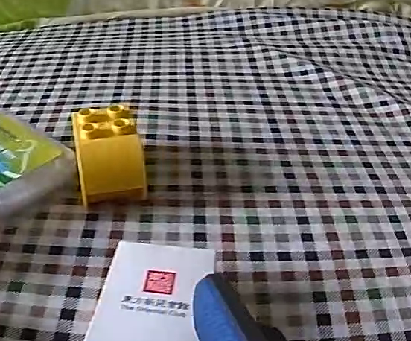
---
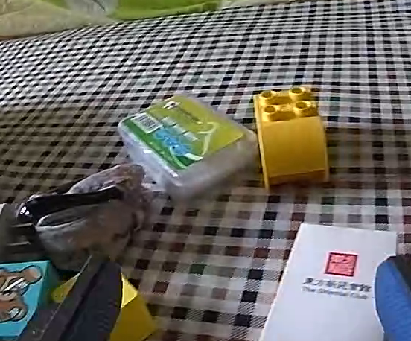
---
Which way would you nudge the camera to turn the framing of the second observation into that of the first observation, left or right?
Right

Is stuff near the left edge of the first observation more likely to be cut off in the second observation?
No

